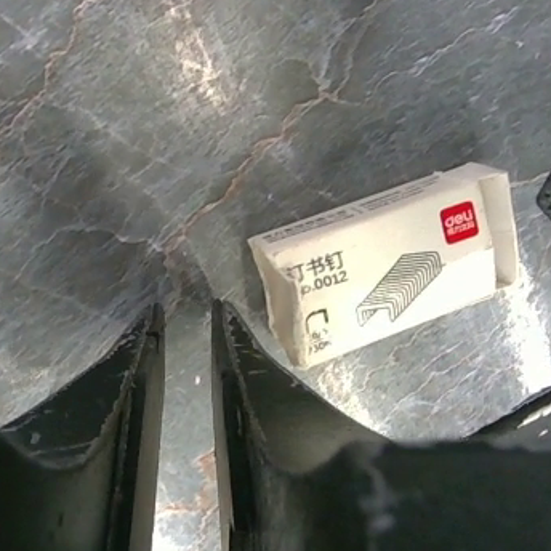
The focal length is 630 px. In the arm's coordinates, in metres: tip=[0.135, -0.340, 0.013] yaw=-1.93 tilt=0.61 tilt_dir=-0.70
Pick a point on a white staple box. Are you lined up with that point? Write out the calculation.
White staple box: at (385, 263)
Where the gripper would land if it went straight down: (180, 315)
Offset right in the picture ≈ 0.044 m
Offset up in the picture ≈ 0.017 m
Picture right, in the arm's axes = (cos(yaw), sin(yaw)) = (cos(-1.93), sin(-1.93)) = (-0.352, -0.936)
Picture up, in the arm's axes = (-sin(yaw), cos(yaw)) = (0.936, -0.352)
Move = offset right × picture right + offset up × picture up = 0.044 × (-0.352, -0.936) + 0.017 × (0.936, -0.352) = (0.000, -0.047) m
Goal = tip + move = (0.135, -0.340) + (0.000, -0.047) = (0.135, -0.387) m
Distance to move = √(0.000² + (-0.047)²) = 0.047 m
Lined up (within 0.02 m)? 0.047 ≥ 0.02, so no
